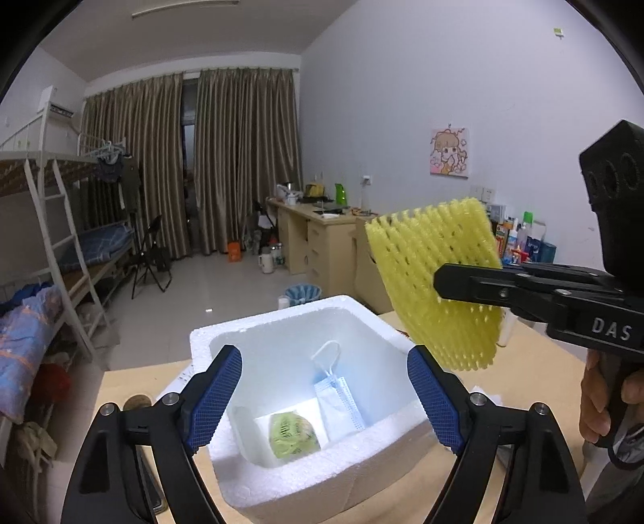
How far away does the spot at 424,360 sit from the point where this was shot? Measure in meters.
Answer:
Somewhere near 0.1 meters.
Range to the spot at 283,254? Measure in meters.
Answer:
Roughly 2.8 meters from the viewpoint.
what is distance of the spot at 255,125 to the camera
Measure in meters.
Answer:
It's 2.9 meters away.
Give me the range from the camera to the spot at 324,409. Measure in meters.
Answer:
0.3 meters, roughly.
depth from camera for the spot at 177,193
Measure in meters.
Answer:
Somewhere near 2.8 meters.
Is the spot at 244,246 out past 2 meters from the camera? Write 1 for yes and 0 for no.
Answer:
1
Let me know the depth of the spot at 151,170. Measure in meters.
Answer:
Roughly 2.5 meters from the viewpoint.
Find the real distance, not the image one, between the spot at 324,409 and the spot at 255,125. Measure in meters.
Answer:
I'd say 3.6 meters.
